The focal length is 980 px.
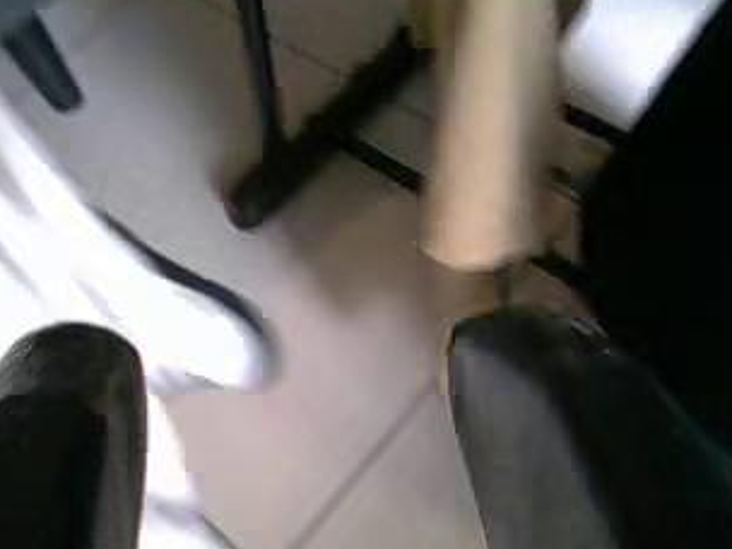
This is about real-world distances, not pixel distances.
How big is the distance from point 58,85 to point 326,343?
1.231 feet

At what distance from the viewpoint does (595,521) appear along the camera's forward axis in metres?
0.069

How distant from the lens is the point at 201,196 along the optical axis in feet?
3.221

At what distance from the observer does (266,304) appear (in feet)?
3.010

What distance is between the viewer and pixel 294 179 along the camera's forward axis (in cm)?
96.7

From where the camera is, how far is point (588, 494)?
7.0 centimetres

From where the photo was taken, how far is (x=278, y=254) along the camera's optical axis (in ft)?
3.093

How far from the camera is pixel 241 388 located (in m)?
0.876

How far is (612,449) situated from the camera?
7.1 cm

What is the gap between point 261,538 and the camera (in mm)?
813

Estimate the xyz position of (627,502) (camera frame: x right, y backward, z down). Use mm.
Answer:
(18, -68, 16)

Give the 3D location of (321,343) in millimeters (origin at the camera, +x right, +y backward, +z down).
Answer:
(-42, -894, 64)

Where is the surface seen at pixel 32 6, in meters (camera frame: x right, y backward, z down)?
(-0.285, -0.824, -0.229)

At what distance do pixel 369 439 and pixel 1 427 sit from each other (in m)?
0.788
